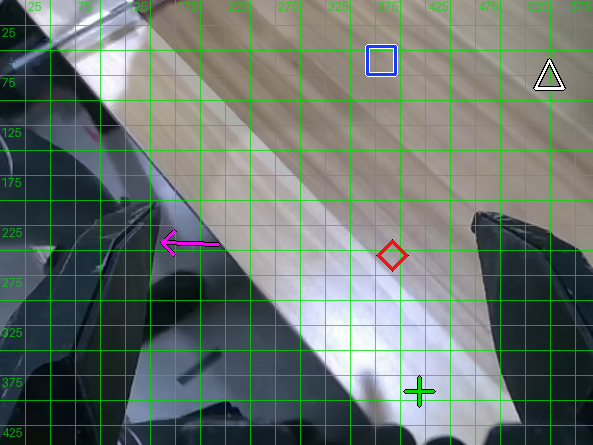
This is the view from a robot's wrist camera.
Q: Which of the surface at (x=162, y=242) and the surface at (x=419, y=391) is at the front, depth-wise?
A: the surface at (x=419, y=391)
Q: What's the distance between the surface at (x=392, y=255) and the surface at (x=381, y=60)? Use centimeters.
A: 12.2 centimetres
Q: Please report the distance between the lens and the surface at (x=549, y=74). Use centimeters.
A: 32.3 centimetres
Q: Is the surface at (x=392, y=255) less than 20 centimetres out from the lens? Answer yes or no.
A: no
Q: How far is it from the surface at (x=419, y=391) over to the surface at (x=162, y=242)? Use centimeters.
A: 71.5 centimetres
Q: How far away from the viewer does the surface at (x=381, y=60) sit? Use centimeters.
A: 32.7 centimetres
